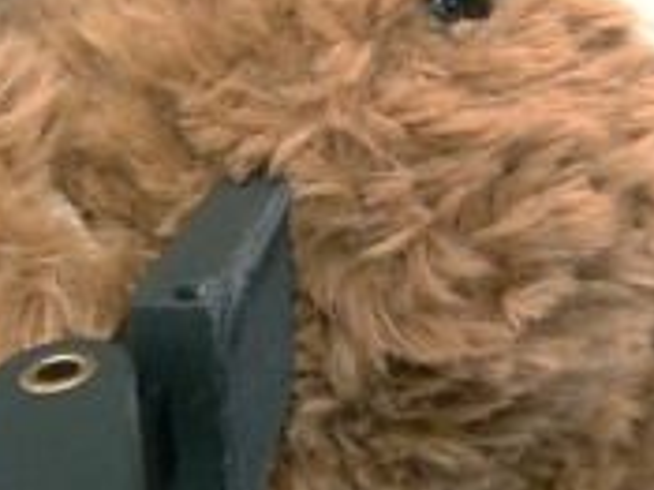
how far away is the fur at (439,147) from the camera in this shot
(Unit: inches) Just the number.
3.8
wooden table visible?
No.
